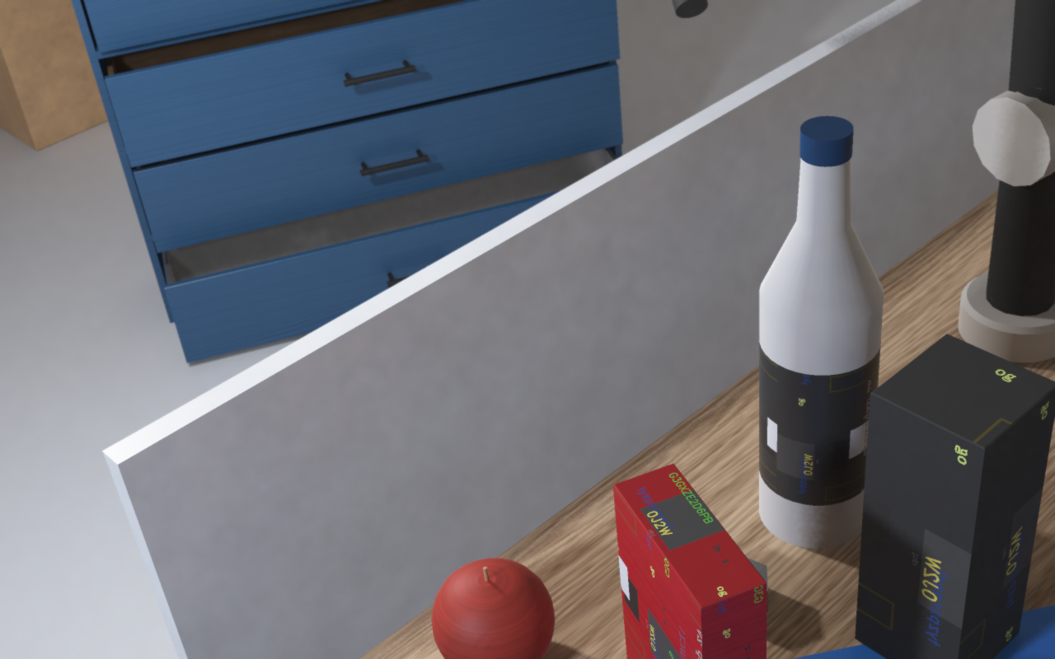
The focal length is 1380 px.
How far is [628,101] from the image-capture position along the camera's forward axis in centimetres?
298.2

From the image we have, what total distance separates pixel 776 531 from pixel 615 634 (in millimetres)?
139

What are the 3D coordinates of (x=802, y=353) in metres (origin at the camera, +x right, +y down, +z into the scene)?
(0.169, 0.015, 0.848)

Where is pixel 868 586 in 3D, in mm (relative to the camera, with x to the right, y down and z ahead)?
(207, 156, 838)

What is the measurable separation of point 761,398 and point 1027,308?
0.950 ft

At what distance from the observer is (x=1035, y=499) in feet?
2.597

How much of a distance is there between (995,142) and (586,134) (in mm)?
1457

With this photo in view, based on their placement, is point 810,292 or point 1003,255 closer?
point 810,292

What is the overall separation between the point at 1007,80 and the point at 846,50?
344mm

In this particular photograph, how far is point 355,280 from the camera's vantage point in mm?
2341

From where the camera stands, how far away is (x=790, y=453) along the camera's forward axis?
0.900 metres

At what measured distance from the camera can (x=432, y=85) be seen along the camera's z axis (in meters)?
2.270

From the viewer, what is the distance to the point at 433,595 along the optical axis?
119.1cm

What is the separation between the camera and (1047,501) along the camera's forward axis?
95.6 cm

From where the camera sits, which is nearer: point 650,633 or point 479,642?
point 650,633

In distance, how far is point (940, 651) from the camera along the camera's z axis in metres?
0.815
